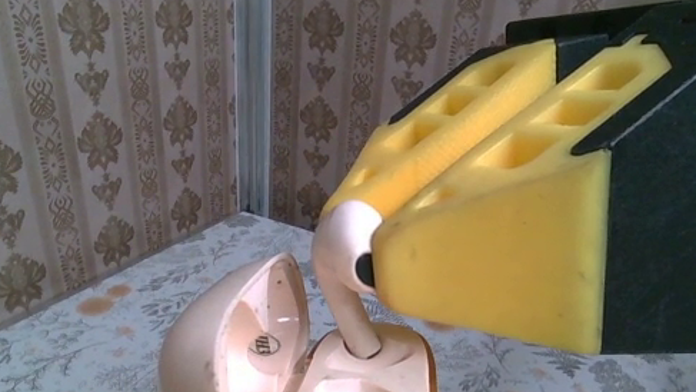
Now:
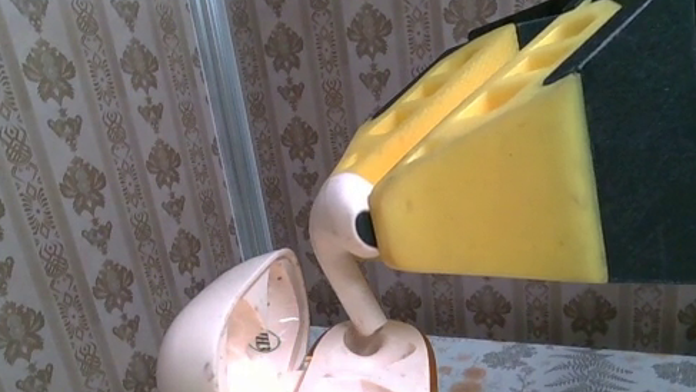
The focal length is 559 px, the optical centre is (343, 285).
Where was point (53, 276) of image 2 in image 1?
[38, 117]
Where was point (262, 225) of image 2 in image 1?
[264, 111]
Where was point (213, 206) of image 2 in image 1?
[217, 79]
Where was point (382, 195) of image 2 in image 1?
moved
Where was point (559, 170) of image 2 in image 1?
moved
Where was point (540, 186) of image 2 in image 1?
moved
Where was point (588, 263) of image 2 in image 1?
moved
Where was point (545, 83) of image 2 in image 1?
moved
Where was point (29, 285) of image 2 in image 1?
[10, 120]
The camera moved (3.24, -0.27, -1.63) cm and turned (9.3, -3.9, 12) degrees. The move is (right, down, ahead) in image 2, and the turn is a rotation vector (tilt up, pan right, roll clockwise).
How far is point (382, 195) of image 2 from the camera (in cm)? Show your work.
In image 1: it moved, so can't triangulate
Estimated depth ~ 9.4 cm
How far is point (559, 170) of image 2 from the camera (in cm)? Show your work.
In image 1: it moved, so can't triangulate
Estimated depth ~ 8.6 cm
